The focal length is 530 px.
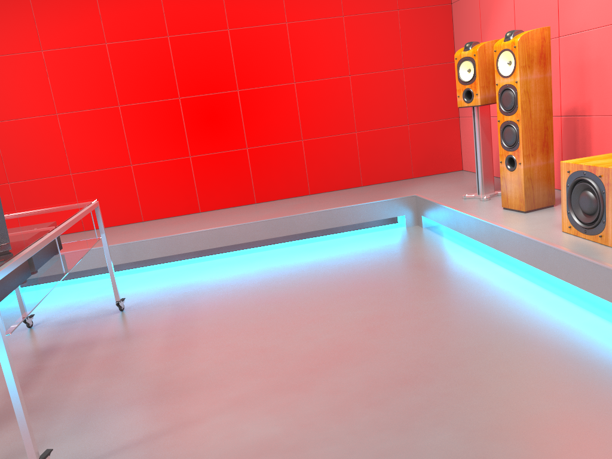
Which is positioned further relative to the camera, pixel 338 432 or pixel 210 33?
pixel 210 33

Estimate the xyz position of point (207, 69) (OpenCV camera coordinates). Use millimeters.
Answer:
(-838, -1354, 4488)

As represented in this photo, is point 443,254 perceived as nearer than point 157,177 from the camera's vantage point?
Yes

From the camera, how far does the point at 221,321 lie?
9.21 feet

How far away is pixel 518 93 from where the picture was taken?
9.86ft

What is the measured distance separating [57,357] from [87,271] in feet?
5.05

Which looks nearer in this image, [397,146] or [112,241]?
[112,241]

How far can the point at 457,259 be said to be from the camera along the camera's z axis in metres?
3.29

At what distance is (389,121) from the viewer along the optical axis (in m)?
4.85

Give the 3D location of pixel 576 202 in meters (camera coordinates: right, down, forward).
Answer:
(1.31, -0.13, 2.56)

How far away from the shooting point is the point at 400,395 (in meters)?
1.88

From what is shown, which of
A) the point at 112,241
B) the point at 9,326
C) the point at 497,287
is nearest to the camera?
the point at 9,326

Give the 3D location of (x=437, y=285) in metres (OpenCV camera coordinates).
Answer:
(0.72, 0.31, 2.89)

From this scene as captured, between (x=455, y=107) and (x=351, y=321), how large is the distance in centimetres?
306

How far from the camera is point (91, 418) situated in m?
2.02

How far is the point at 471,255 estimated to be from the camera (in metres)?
3.32

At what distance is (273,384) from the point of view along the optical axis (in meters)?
2.08

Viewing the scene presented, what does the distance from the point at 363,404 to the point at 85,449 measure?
968mm

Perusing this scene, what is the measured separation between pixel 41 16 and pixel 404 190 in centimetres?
323

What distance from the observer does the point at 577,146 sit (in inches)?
134

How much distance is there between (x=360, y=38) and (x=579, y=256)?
3.04 metres

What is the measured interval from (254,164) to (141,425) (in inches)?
121

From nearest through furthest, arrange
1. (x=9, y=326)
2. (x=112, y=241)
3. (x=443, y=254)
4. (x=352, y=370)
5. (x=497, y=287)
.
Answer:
(x=9, y=326) < (x=352, y=370) < (x=497, y=287) < (x=443, y=254) < (x=112, y=241)
